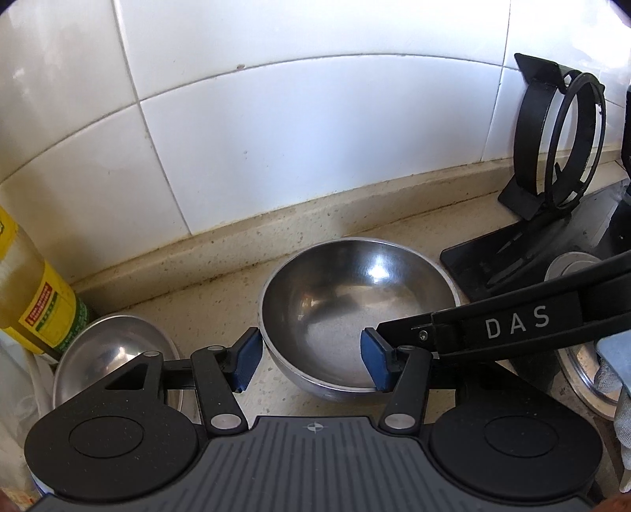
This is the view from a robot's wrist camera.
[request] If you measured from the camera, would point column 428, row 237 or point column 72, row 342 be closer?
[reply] point column 72, row 342
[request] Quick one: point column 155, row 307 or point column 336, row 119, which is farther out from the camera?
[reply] point column 155, row 307
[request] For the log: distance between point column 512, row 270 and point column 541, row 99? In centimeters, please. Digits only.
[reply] 17.7
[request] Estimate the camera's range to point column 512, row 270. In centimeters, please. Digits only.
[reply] 23.4
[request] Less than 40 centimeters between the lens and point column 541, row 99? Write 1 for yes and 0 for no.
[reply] 1
